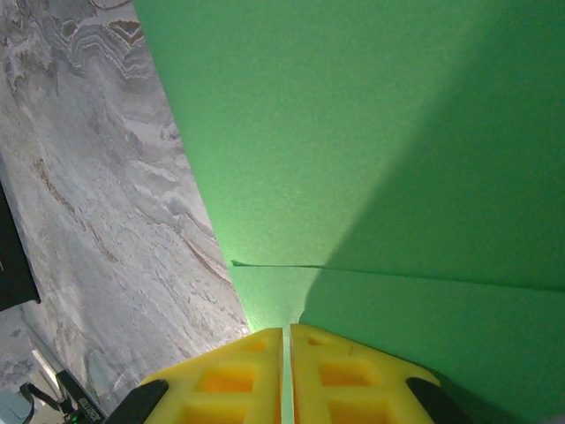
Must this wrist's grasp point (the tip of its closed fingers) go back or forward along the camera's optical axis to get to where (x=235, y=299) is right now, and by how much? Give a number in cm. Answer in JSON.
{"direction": "forward", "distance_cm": 1.9}

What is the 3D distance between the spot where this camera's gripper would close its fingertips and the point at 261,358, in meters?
0.02

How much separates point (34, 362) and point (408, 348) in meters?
0.68

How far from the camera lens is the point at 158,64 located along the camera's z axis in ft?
0.33

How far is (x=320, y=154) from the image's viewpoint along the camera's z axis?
0.07 m

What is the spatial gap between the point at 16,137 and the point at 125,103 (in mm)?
194

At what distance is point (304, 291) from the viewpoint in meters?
0.09

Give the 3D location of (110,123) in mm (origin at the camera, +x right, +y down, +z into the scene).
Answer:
(-71, -37, 141)

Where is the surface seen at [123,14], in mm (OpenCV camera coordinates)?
(-53, -65, 113)

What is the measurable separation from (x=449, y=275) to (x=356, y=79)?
3.8 centimetres

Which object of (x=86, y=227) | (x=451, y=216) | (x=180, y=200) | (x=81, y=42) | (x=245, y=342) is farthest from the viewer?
(x=86, y=227)

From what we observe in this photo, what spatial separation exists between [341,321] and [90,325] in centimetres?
24.2

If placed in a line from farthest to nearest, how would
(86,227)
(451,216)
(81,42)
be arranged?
(86,227) → (81,42) → (451,216)

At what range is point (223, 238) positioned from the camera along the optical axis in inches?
4.00

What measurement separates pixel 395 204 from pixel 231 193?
0.149 feet

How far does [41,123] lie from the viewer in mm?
206

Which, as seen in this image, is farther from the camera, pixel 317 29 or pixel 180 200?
pixel 180 200

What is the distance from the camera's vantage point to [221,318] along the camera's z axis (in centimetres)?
12.2

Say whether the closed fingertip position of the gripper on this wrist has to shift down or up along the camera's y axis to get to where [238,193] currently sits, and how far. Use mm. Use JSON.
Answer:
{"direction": "up", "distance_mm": 40}

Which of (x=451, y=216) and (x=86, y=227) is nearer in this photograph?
(x=451, y=216)

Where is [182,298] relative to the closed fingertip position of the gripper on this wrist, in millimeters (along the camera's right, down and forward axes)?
(-42, -1, 45)

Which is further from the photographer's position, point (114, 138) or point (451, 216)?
point (114, 138)

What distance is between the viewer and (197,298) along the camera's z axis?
0.13 m

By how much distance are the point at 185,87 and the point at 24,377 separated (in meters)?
0.67

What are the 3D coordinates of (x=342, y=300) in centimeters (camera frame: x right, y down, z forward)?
(1.3, 2.0, 7.8)

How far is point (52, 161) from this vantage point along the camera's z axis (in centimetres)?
21.1

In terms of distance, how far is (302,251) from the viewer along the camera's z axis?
82mm
